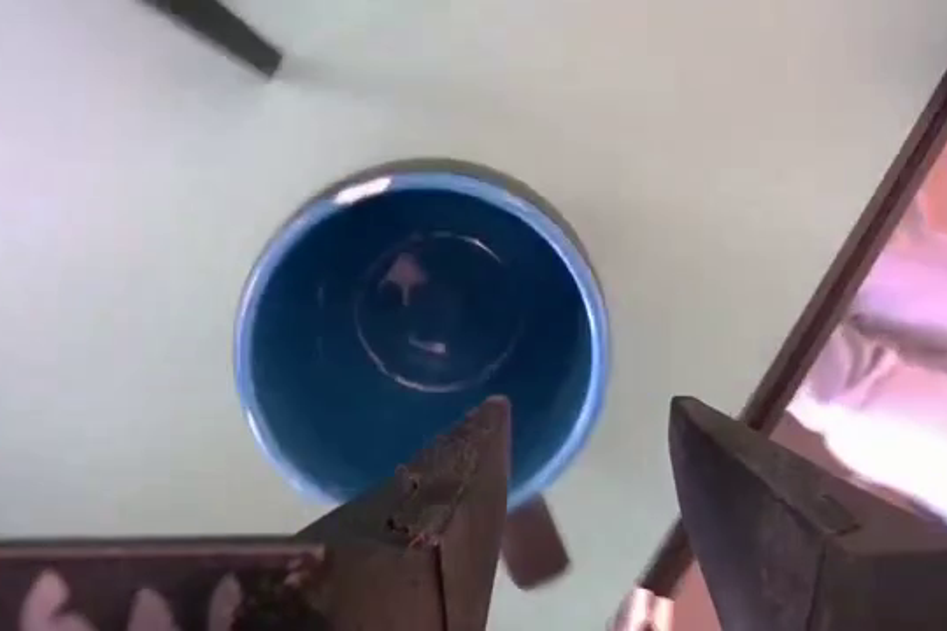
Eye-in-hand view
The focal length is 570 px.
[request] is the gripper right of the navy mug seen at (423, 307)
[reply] yes
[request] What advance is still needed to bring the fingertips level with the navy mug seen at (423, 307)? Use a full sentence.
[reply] In the gripper's forward direction, the gap from the tips to the navy mug seen at (423, 307) measures 4.1 inches.
